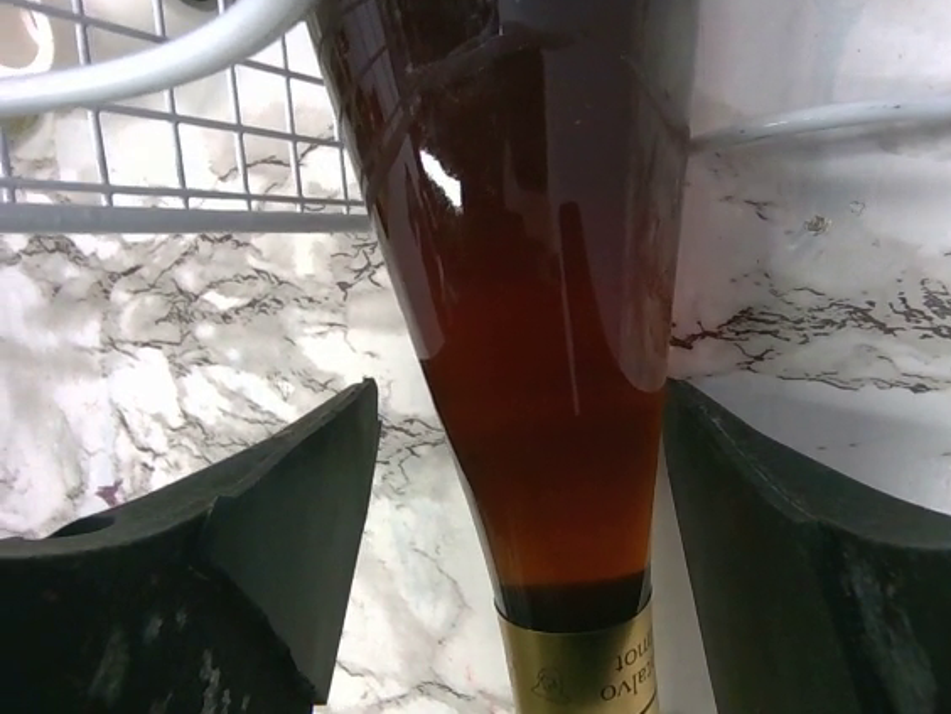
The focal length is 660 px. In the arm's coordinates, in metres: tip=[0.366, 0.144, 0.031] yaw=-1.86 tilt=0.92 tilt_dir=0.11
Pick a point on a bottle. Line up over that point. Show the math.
Bottle: pixel (503, 46)
Going straight down, the gripper lands at: (518, 400)
Offset right in the image ≈ 0.028 m, after correcting for the viewing angle (in raw pixels, the point is left of the landing spot)
Offset up in the image ≈ 0.059 m
Image right, in the arm's axes = (cos(yaw), sin(yaw)) = (cos(-1.86), sin(-1.86)) = (-0.285, -0.958)
Image up, in the arm's axes = (-sin(yaw), cos(yaw)) = (0.958, -0.285)
Move = offset right × image right + offset up × image up = 0.028 × (-0.285, -0.958) + 0.059 × (0.958, -0.285) = (0.049, -0.044) m
New position = tip + move = (0.366, 0.144) + (0.049, -0.044) = (0.415, 0.100) m
Length of the move = √(0.049² + (-0.044)²) = 0.066 m
Lined up before the move (within 0.02 m)? 0.066 ≥ 0.02, so no
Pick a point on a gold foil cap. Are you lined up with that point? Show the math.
Gold foil cap: pixel (575, 672)
Going straight down, the gripper lands at: (518, 400)
Offset right in the image ≈ 0.027 m
Offset up in the image ≈ -0.041 m
Image right, in the arm's axes = (cos(yaw), sin(yaw)) = (cos(-1.86), sin(-1.86)) = (-0.285, -0.958)
Image up, in the arm's axes = (-sin(yaw), cos(yaw)) = (0.958, -0.285)
Move = offset right × image right + offset up × image up = 0.027 × (-0.285, -0.958) + (-0.041) × (0.958, -0.285) = (-0.047, -0.014) m
New position = tip + move = (0.366, 0.144) + (-0.047, -0.014) = (0.319, 0.130) m
Length of the move = √((-0.047)² + (-0.014)²) = 0.049 m
Lined up (within 0.02 m)? 0.049 ≥ 0.02, so no
